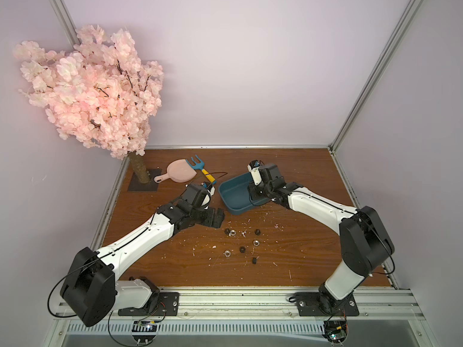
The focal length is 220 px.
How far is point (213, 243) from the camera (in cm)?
88.9
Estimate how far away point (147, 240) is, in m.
0.504
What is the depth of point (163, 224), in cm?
54.9
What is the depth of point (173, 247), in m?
0.878
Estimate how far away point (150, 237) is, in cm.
51.2
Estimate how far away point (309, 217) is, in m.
0.600
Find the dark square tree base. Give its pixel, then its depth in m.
(152, 185), 1.073 m
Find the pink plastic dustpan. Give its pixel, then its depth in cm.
(178, 170), 113.5 cm
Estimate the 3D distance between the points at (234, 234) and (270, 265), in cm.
17.8
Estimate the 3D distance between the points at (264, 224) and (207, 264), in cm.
29.5
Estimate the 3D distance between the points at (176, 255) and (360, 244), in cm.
64.3
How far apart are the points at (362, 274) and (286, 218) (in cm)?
48.4
